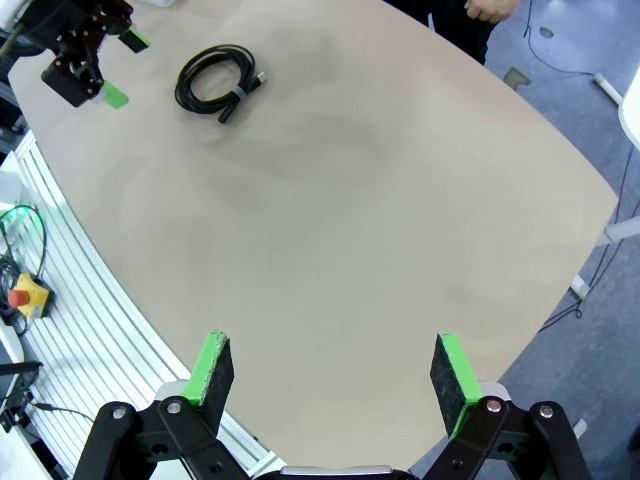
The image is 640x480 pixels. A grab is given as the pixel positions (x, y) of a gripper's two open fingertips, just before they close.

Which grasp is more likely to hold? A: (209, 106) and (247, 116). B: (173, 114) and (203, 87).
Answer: B

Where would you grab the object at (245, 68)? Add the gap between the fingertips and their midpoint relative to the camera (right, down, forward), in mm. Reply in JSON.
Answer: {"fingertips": [[233, 72], [260, 55]], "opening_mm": 48, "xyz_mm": [-114, -280, 494]}

